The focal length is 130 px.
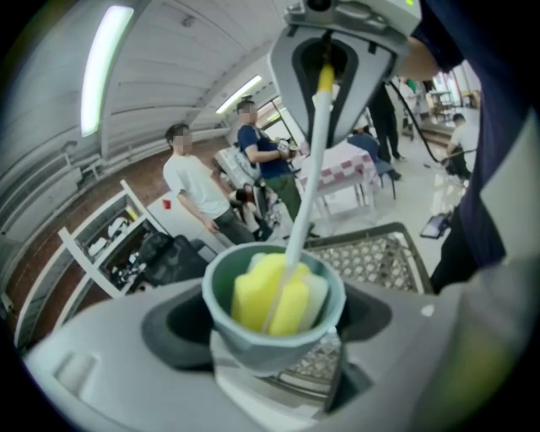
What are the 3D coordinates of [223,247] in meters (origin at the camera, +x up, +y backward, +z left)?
(-0.561, -2.129, 0.846)

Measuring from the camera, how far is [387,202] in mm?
1199

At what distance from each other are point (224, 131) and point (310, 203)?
4.60 metres

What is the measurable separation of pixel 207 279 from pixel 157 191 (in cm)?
278.5

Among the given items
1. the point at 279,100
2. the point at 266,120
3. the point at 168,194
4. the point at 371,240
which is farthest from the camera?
the point at 266,120

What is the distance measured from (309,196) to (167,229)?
1.99m

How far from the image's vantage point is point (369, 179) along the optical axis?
85.2 cm

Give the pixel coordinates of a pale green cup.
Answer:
(254,343)

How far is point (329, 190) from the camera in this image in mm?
1074

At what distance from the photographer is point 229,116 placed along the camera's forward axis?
3.39 m

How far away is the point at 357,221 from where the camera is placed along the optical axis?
4.422 ft

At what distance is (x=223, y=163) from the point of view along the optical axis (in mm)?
3383

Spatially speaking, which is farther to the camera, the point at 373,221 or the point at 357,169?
the point at 373,221

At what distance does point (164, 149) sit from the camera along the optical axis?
2.02 meters

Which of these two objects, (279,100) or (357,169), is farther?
(279,100)

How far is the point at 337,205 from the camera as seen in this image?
1813 millimetres

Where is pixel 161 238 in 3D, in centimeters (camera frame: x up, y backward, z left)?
(-19.6, -90.1, 95.7)

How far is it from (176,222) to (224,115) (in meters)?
3.58
